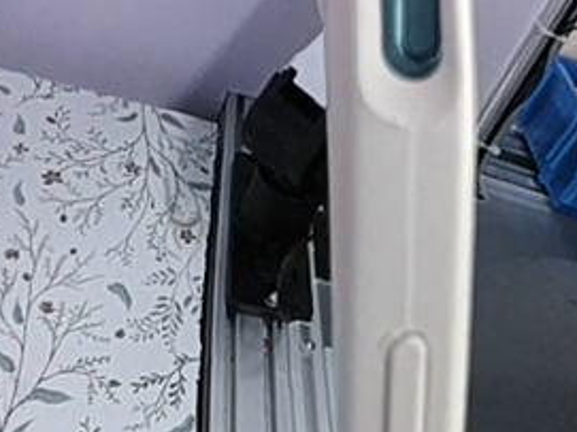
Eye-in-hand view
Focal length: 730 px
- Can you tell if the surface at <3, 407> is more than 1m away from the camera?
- no
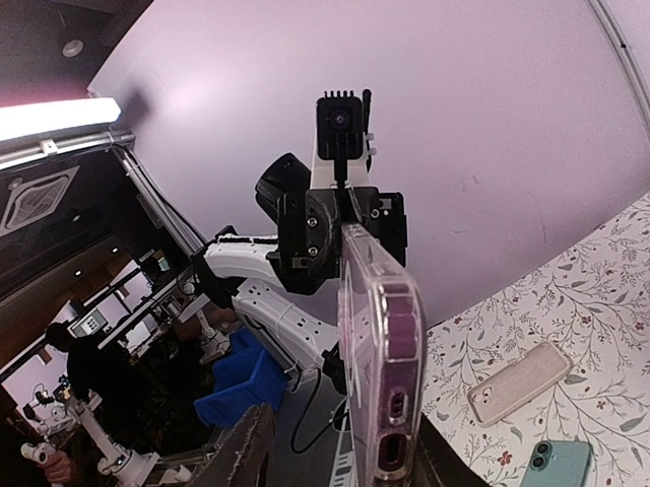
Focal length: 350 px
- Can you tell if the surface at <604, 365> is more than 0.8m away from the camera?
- no
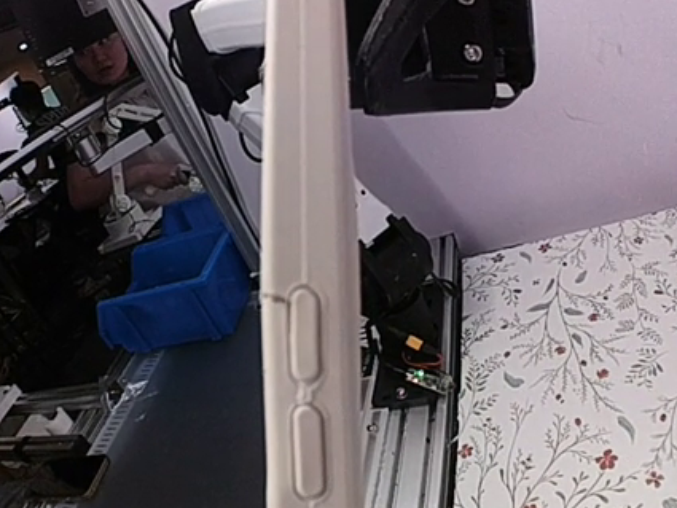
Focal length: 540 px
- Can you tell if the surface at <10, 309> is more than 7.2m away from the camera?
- no
